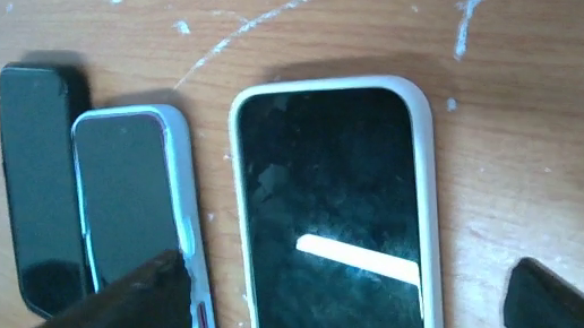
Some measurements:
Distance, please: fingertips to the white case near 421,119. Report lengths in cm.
approximately 5.2 centimeters
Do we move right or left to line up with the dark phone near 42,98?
left
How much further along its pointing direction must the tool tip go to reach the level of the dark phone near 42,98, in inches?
approximately 5.5 inches
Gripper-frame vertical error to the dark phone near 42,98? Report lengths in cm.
down: 2.5 centimeters
